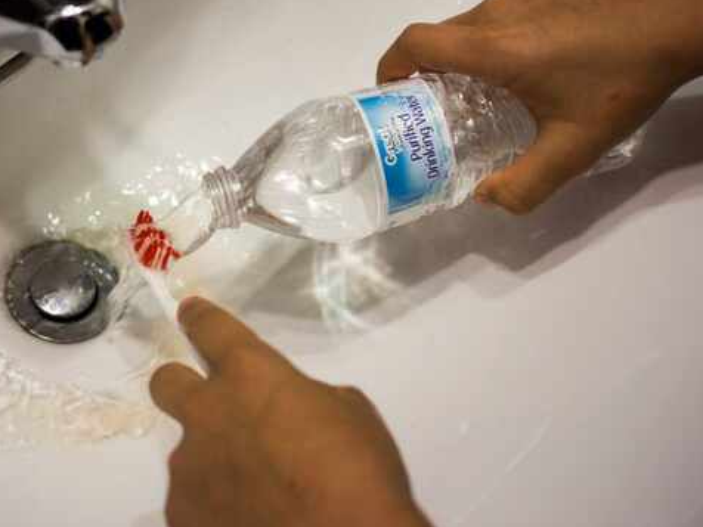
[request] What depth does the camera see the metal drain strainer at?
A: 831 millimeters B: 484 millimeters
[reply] A
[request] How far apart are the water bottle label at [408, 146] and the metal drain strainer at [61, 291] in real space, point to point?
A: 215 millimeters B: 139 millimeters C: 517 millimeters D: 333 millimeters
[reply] A
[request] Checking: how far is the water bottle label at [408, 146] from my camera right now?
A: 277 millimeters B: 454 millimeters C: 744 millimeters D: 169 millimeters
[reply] C
